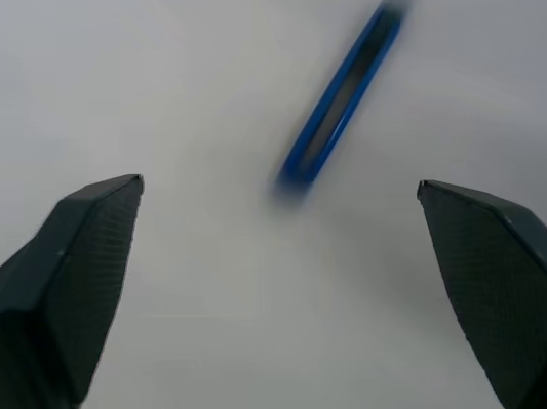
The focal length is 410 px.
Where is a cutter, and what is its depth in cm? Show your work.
Location: (340, 104)
Edge pixels: (330, 81), (361, 99)
Apparent span = √((361 - 330)² + (99 - 81)²) = 36 px
True span ≈ 1.8 cm
Depth = focal length · true span / apparent span = 410 · 1.8 / 36 = 20.5 cm
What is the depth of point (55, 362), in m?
0.061
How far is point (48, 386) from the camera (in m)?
0.063
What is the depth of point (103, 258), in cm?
7.5
